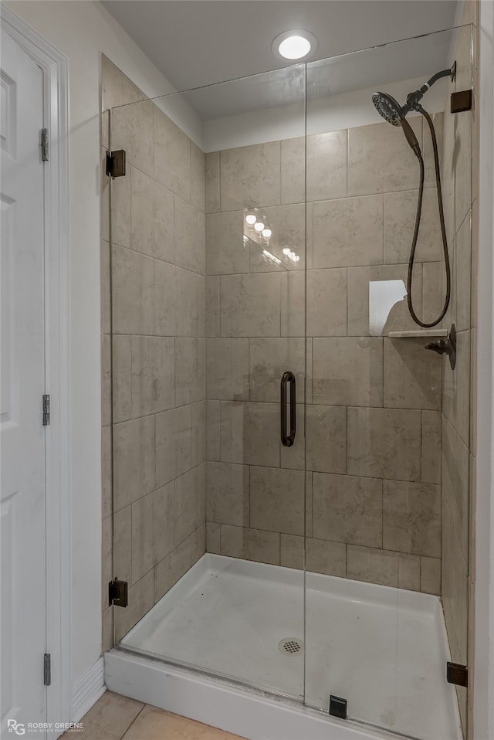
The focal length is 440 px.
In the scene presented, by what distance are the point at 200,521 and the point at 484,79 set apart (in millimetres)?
1743

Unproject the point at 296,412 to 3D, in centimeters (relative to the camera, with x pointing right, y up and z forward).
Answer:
(19, -17, 169)

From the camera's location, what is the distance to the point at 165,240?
1.78 m

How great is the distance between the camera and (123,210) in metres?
1.70

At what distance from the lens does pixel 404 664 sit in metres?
1.52

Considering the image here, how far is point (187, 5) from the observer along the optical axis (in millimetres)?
1570

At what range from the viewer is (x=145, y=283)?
1754 millimetres

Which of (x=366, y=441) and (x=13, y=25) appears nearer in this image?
(x=13, y=25)

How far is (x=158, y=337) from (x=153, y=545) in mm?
856

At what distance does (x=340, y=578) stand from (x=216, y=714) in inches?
24.9

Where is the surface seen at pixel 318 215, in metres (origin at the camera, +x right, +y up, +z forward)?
(0.27, 0.58, 1.65)

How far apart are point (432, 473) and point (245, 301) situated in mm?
964

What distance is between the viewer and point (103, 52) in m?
1.61

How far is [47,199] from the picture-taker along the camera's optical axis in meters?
1.36

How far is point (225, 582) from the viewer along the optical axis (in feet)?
5.85

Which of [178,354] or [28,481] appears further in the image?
[178,354]

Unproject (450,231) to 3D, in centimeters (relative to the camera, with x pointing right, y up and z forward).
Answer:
(71, 48, 151)

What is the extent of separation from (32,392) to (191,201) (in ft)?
3.17

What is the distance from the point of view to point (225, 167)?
5.72ft

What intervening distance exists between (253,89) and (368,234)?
709 mm
